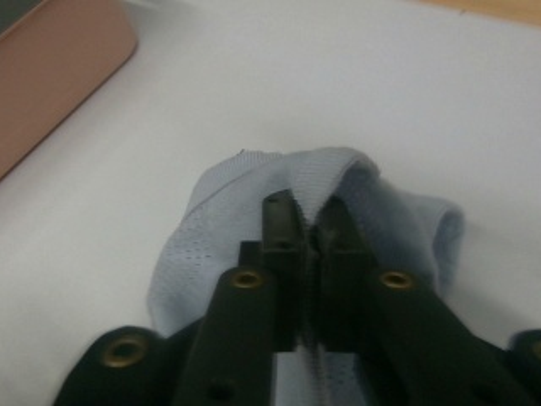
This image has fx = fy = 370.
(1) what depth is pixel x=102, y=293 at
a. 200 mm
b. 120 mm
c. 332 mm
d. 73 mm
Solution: a.
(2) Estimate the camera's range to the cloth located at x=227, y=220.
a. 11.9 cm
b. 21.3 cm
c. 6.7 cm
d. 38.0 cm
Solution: a.
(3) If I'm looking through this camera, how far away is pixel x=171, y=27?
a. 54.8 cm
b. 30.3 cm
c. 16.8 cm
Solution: b.
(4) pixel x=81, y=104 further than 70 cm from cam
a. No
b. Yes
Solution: a.
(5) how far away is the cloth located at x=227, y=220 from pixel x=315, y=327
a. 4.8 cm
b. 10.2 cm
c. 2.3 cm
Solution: a.
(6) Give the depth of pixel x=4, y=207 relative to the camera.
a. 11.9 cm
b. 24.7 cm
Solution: b.
